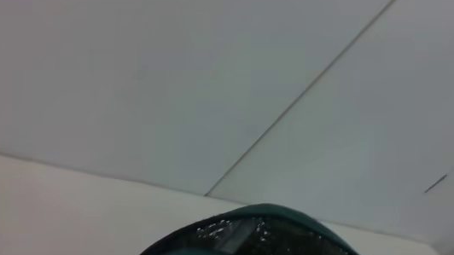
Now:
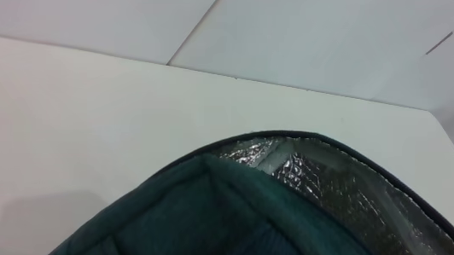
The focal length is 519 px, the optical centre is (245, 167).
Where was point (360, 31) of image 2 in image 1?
[369, 170]
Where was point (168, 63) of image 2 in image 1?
[206, 194]
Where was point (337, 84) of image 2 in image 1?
[348, 215]
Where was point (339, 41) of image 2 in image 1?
[350, 179]
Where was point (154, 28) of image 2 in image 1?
[199, 166]
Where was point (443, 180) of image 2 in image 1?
out of view
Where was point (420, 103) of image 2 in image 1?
[421, 236]
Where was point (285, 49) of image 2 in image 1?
[304, 184]
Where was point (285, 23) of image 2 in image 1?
[306, 163]
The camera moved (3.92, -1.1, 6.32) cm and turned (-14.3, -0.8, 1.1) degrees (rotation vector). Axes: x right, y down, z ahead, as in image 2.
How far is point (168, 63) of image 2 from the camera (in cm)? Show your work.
In image 1: (206, 194)
Lens distortion: small
Corrected for the turn = (206, 194) rotated by (14.3, 0.8, -1.1) degrees = (212, 64)
Disparity in x = 212 - 168 = 44 px
Pixels from centre = 212 - 245 = -33 px
Depth = (focal length * move right - pixels from centre * move ahead) / disparity = (519 * 3.92 - (-33) * 6.32) / 44 = (2034.48 - (-208.56)) / 44 = 2243.04 / 44 = 51.0 cm
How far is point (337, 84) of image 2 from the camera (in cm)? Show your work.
In image 1: (348, 215)
Lens distortion: small
Corrected for the turn = (348, 215) rotated by (14.3, 0.8, -1.1) degrees = (356, 83)
Disparity in x = 356 - 337 = 19 px
Pixels from centre = 356 - 245 = 111 px
Depth = (focal length * move right - pixels from centre * move ahead) / disparity = (519 * 3.92 - 111 * 6.32) / 19 = (2034.48 - 701.52) / 19 = 1332.96 / 19 = 70.2 cm
